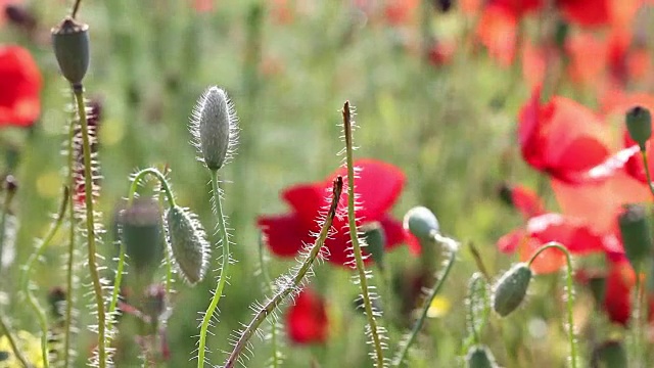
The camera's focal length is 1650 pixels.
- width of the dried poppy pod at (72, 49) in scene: 0.009 metres.
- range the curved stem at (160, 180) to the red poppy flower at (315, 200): 0.161 metres.
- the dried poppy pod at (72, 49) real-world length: 0.018 metres.
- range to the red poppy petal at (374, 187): 0.592 metres.
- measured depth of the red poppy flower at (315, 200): 0.599 metres.
